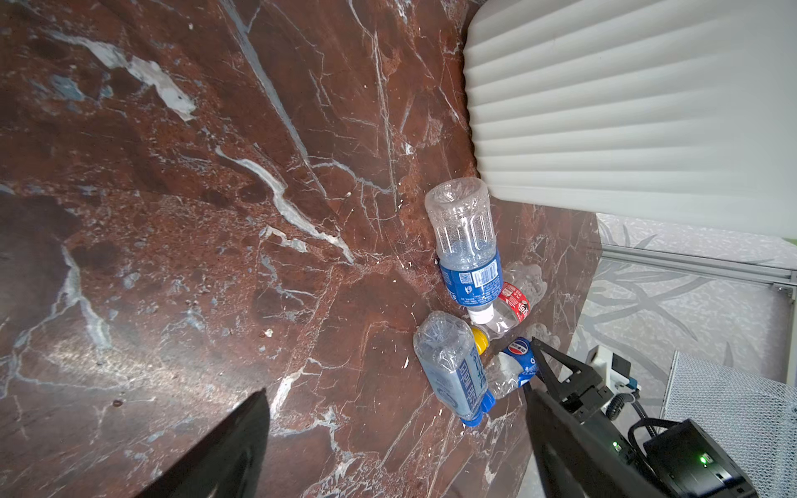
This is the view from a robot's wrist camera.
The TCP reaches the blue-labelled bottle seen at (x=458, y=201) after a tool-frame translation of 0.059 m right, 0.009 m up and 0.186 m forward.
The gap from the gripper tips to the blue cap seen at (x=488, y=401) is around 0.337 m.
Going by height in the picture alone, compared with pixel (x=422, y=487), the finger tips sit higher.
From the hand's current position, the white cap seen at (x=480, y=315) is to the right.
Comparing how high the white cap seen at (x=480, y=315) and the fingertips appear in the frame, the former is higher.
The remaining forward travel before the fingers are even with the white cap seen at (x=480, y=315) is 0.201 m.
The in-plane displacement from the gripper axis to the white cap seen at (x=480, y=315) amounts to 0.102 m right and 0.128 m down.
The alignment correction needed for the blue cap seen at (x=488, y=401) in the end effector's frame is 0.125 m right and 0.252 m down.
